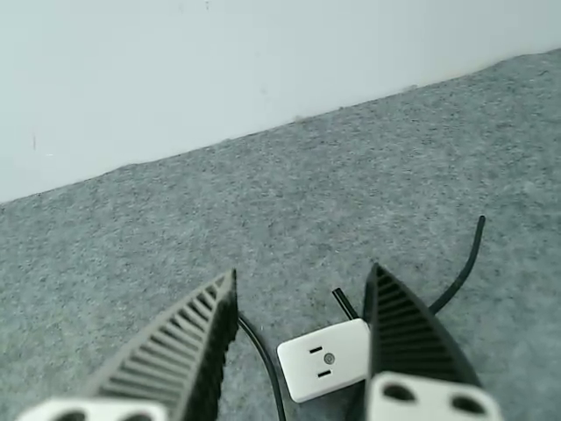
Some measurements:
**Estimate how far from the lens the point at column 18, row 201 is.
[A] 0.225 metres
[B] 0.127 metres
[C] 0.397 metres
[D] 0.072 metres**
C

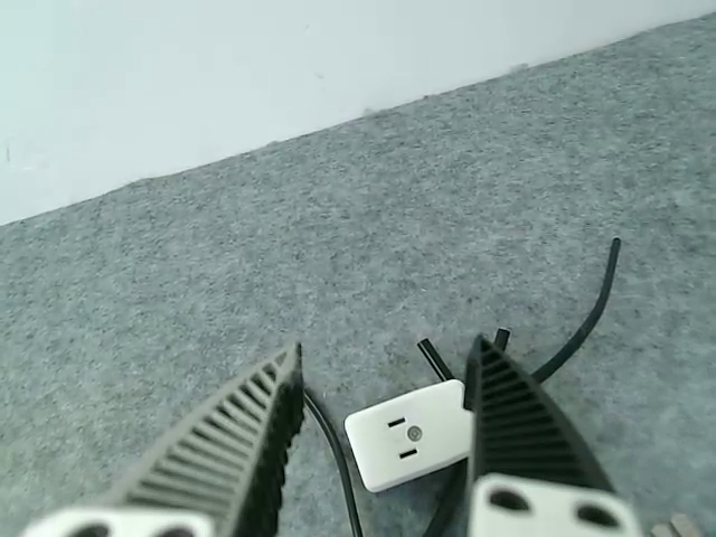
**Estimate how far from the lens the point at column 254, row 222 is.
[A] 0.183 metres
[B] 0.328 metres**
B

